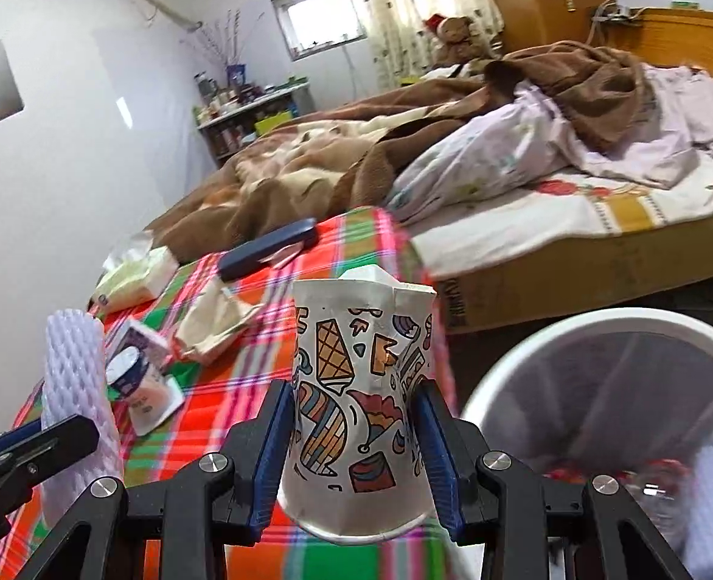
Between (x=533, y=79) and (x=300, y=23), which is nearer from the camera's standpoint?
(x=533, y=79)

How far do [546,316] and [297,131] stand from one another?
4.417 feet

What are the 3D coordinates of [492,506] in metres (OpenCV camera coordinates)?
(0.029, 0.045, 0.066)

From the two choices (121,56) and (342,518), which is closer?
(342,518)

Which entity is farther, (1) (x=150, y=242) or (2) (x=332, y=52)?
(2) (x=332, y=52)

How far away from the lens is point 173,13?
74.46 inches

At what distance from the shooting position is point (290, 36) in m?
2.202

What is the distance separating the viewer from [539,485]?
0.215 feet

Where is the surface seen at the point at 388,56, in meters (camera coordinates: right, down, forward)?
(0.223, -1.575, 2.173)

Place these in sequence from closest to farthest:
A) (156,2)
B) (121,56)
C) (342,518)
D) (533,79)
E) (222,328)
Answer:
(342,518) < (222,328) < (533,79) < (121,56) < (156,2)

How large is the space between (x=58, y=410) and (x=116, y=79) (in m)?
2.097

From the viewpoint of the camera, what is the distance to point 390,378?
3.84 inches

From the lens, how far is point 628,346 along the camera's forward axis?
0.231 m

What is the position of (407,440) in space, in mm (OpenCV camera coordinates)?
(15, 43, 100)

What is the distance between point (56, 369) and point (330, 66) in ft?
8.925

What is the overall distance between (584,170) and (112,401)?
0.919 m

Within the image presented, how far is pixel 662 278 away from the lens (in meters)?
0.533

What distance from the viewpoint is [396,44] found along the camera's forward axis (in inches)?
83.68

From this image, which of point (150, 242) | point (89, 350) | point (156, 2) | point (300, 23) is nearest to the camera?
point (89, 350)

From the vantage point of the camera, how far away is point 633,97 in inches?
25.43

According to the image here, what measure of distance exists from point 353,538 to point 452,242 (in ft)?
1.858

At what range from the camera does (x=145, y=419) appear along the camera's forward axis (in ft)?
0.950

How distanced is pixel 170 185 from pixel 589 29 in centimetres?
244.1
